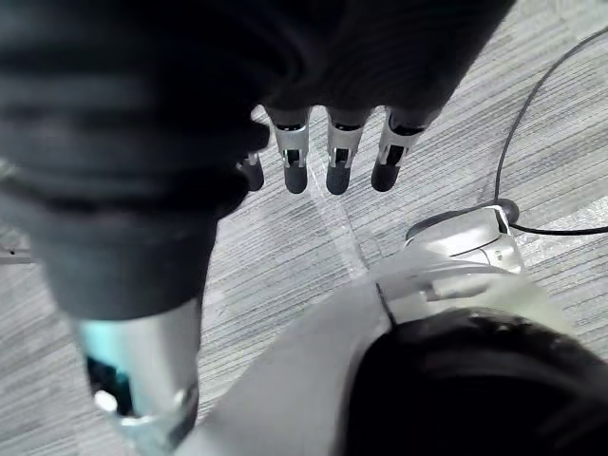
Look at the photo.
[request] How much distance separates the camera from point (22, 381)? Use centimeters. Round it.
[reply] 75 cm
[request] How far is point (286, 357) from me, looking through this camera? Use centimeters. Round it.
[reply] 10 cm
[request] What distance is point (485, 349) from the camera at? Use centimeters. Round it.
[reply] 11 cm
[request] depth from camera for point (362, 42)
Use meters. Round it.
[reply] 0.06 m
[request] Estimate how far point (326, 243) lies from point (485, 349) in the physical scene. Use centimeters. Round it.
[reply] 47 cm
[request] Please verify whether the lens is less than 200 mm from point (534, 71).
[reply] no
